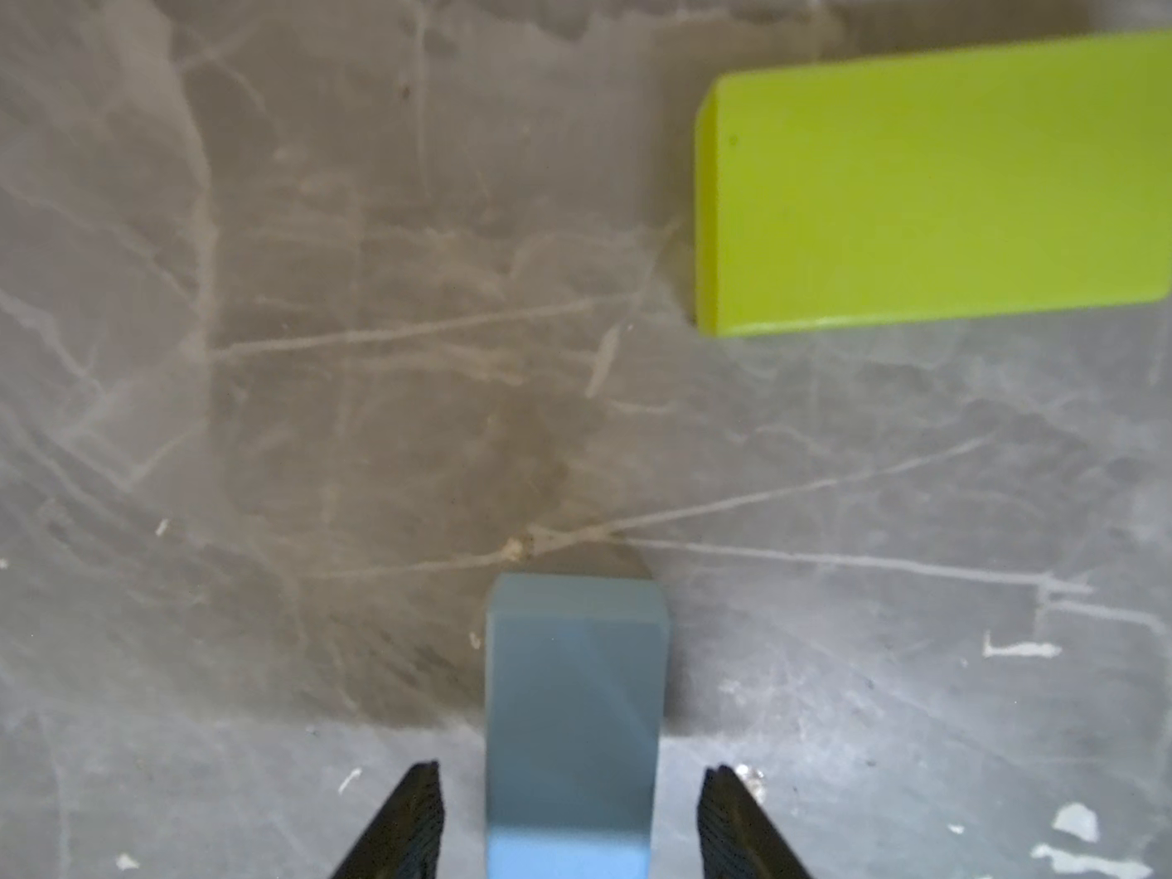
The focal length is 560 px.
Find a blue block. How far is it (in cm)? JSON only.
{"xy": [576, 633], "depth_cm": 8.2}
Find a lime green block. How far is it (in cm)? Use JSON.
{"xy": [941, 184], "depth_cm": 7.3}
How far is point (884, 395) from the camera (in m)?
0.093
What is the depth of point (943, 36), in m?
0.082
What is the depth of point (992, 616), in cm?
10.1
